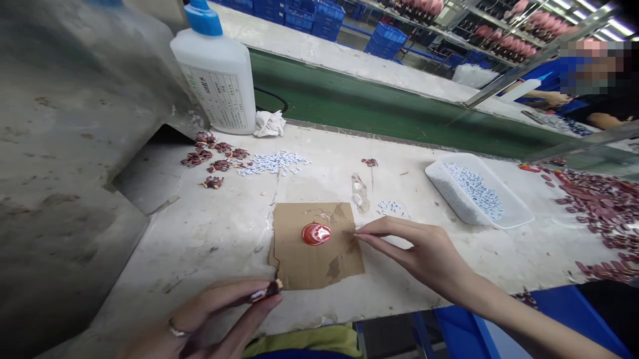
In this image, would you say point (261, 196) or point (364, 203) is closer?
point (261, 196)

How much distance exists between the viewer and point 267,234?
0.215m

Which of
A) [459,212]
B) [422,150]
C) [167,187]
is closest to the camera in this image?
[167,187]

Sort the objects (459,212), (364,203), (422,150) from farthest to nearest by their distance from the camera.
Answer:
(422,150) → (459,212) → (364,203)

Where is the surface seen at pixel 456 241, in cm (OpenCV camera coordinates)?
(26.8, 15.4, 29.4)

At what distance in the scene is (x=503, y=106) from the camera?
1.026 meters

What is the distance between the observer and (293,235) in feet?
0.717

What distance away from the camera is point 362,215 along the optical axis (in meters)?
0.267

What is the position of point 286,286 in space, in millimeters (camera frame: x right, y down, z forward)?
(-36, 167, 185)

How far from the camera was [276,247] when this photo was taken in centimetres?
20.5

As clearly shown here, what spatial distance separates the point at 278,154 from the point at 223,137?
102 mm

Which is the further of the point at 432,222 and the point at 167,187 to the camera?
the point at 432,222

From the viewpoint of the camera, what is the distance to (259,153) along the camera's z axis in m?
0.278

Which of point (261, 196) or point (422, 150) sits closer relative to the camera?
point (261, 196)

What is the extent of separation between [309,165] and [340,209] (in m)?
0.119

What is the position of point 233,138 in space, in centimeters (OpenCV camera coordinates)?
(-14.8, -9.9, 27.9)

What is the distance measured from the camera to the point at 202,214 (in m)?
0.206

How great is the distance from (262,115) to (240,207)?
0.208 m

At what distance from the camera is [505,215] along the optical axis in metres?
0.341

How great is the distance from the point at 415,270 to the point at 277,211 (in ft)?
0.627

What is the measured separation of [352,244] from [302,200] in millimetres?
116

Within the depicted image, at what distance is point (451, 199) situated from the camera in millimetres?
330

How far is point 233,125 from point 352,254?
327 millimetres
